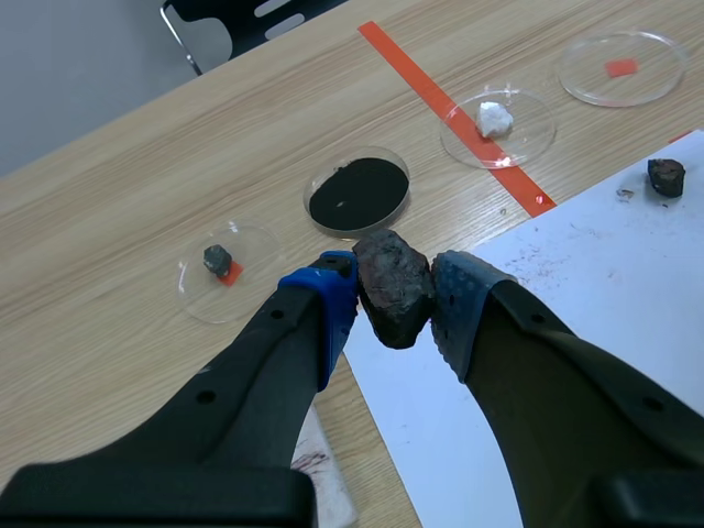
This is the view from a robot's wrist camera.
> Camera distance of the surface at (275, 255) in cm? Use a full sentence.
In this image, the depth of the surface at (275, 255) is roughly 34.8 cm.
> Which one is deeper in the image, the surface at (389, 200) or the surface at (113, 509)? Use a full sentence.
Between the surface at (113, 509) and the surface at (389, 200), the more distant from the lens is the surface at (389, 200).
> camera to the surface at (333, 490) distance pls
Report lengths in cm. Use a full sentence.
Looking through the camera, the surface at (333, 490) is about 23.5 cm away.
> Which is nearer in depth, the surface at (123, 444) or the surface at (569, 216)? Use a full sentence.
In this photo, of the surface at (123, 444) and the surface at (569, 216), the one closer to the camera is the surface at (123, 444).
> Give the 3D distance separating the surface at (186, 305) and the surface at (113, 509). Report lengths in cm. Use a full sentence.
A string stretched from the surface at (186, 305) to the surface at (113, 509) would measure 31.9 cm.
> Find the depth of the surface at (186, 305). Report lengths in cm. Use a full sentence.
The surface at (186, 305) appears at a camera distance of 34.5 cm.
